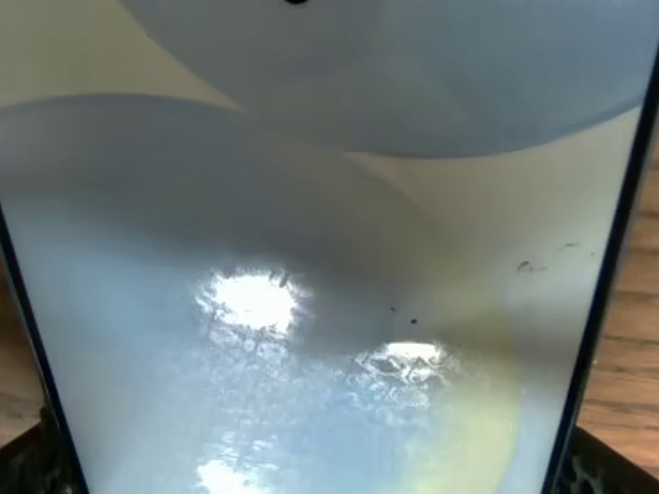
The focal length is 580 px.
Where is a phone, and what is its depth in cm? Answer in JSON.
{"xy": [308, 126], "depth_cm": 6.3}
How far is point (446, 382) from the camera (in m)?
0.078
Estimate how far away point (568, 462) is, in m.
0.085
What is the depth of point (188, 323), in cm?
7.4
